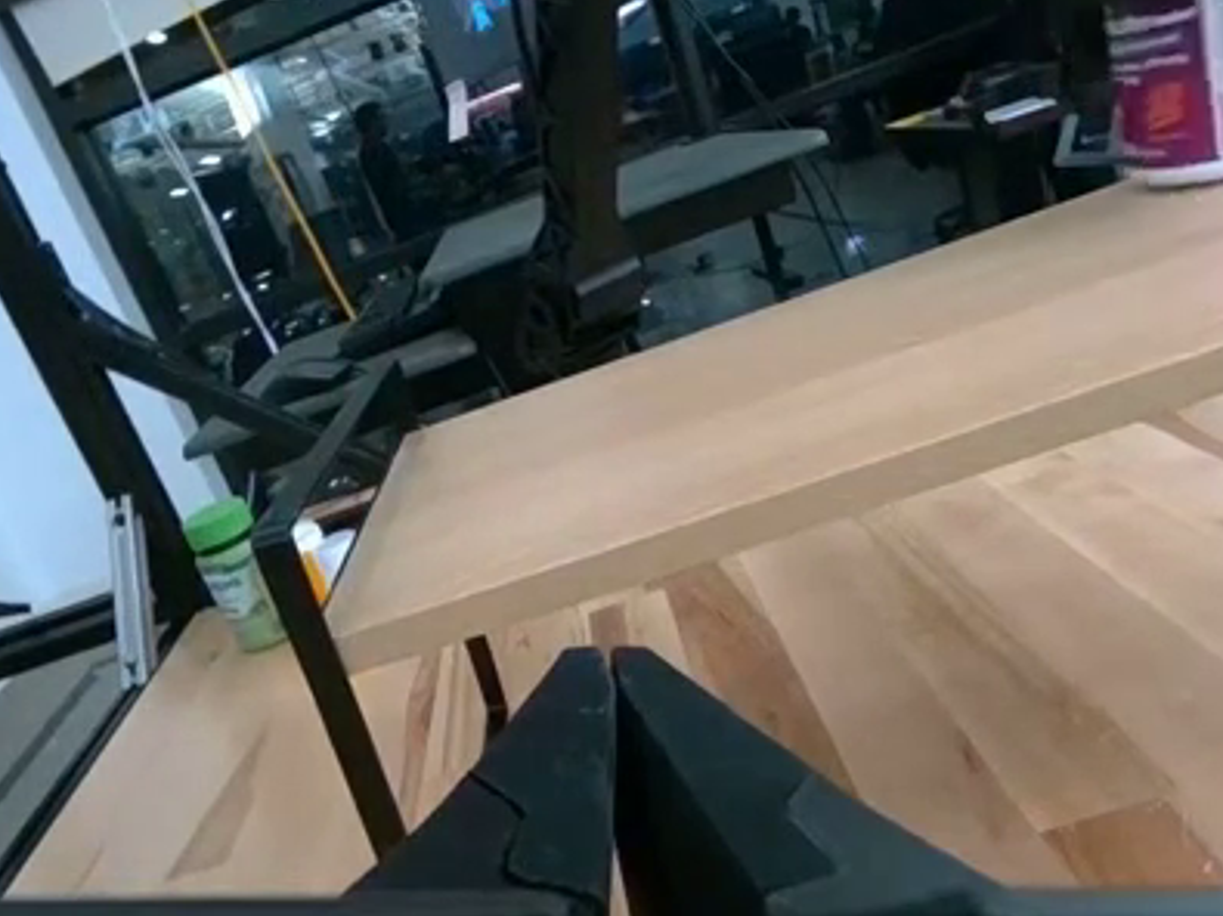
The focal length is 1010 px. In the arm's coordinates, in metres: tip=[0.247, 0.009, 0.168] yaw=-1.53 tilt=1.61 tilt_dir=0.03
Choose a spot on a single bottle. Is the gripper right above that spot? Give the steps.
Single bottle: at (1218, 69)
Where the gripper would land: below the image
Offset right in the image ≈ 0.230 m
Offset up in the image ≈ 0.252 m
Image right, in the arm's axes = (cos(yaw), sin(yaw)) = (cos(-1.53), sin(-1.53)) = (0.041, -0.999)
Image up, in the arm's axes = (-sin(yaw), cos(yaw)) = (0.999, 0.041)
Move = offset right · image right + offset up · image up = 0.230 · (0.041, -0.999) + 0.252 · (0.999, 0.041) = (0.261, -0.219) m
Target = tip + move = (0.247, 0.009) + (0.261, -0.219) = (0.508, -0.210) m
Distance to move = √(0.261² + (-0.219)²) = 0.341 m
Lined up (within 0.02 m)? 0.341 ≥ 0.02, so no
